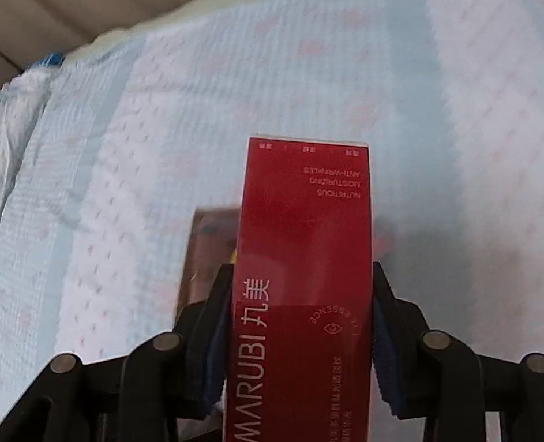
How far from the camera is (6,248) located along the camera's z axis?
0.65 m

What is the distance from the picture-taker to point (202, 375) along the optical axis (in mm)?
73

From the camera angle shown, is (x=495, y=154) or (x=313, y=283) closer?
(x=313, y=283)

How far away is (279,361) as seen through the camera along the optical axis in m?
0.09

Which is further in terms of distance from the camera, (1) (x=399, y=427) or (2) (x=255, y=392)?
(1) (x=399, y=427)

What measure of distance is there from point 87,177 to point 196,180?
262 millimetres

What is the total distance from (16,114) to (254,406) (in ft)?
3.31

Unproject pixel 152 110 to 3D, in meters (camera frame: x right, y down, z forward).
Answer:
(-0.217, -0.193, 0.588)

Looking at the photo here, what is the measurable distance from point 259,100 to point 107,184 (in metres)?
0.30

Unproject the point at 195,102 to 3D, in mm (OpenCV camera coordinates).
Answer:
(-128, -191, 549)

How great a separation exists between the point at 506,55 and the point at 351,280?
0.47 meters

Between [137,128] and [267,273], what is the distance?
1.875ft

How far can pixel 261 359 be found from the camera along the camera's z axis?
9.2cm

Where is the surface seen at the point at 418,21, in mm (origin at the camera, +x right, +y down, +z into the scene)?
(219, -298, 439)

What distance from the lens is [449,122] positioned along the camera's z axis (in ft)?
1.24

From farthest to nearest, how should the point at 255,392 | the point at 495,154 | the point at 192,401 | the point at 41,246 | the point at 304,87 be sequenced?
the point at 41,246, the point at 304,87, the point at 495,154, the point at 255,392, the point at 192,401

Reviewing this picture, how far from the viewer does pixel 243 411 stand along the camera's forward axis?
0.09 m

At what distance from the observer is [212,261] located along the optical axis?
14.40 inches

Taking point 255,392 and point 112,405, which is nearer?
point 112,405

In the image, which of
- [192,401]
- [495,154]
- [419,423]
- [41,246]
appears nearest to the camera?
[192,401]

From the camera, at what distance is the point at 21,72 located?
104.2cm

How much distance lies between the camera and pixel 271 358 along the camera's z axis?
92mm

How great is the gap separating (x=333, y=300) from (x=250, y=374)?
0.03 meters
